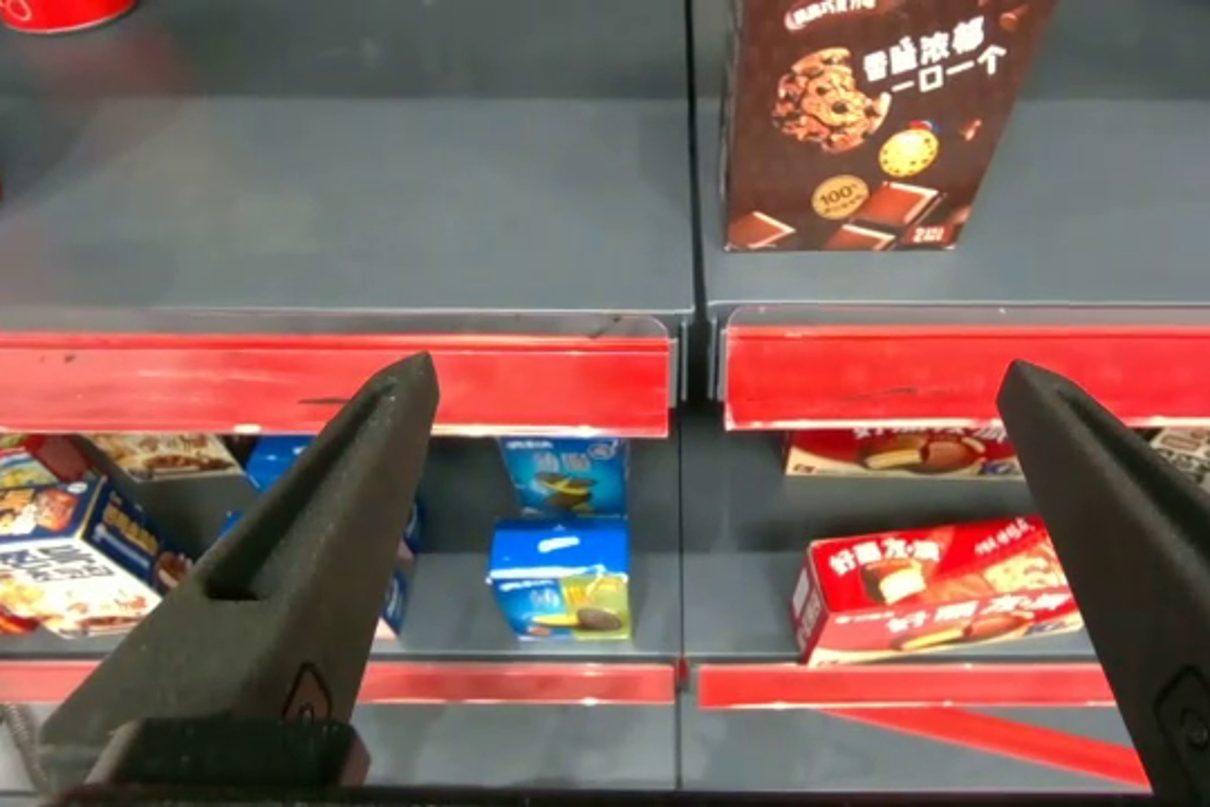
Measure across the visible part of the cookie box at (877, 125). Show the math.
Real size ≈ 9.2 cm
Edges: (724, 125), (1002, 125)
Size in the image = 1002 - 724 = 278 px
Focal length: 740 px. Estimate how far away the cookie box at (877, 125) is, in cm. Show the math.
Depth = focal length × real size / size in the image = 740 × 9.2 / 278 = 24.5 cm
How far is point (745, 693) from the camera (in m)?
0.596
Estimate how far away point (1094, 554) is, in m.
0.095
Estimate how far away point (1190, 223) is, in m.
0.290
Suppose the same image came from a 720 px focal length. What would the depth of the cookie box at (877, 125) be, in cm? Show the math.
Depth = focal length × real size / size in the image = 720 × 9.2 / 278 = 23.8 cm
